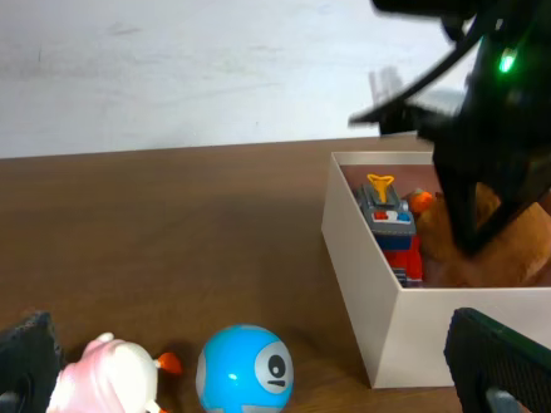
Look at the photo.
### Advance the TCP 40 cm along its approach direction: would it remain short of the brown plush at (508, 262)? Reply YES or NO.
NO.

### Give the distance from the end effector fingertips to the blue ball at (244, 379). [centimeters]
From the end effector fingertips to the blue ball at (244, 379) it is 14.6 cm.

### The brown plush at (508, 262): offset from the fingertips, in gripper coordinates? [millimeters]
Using the gripper's own axes, the move from the fingertips to the brown plush at (508, 262) is 186 mm to the right, 109 mm down and 173 mm forward.

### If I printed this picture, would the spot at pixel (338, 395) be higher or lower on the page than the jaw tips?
The spot at pixel (338, 395) is lower in the picture.

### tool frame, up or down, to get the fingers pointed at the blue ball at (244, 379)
In the gripper's own frame, pointing straight at the blue ball at (244, 379) requires the gripper to move down.

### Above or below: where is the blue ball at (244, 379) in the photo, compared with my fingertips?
In the photo, the blue ball at (244, 379) is below the fingertips.

